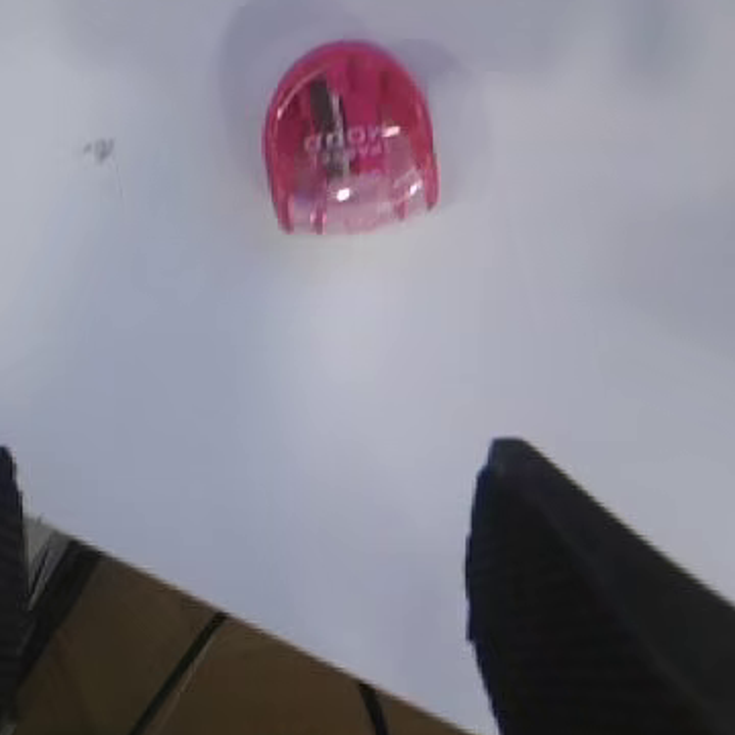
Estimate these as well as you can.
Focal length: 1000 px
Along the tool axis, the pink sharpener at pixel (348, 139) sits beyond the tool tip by 4 inches.
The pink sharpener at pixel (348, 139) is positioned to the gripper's right.
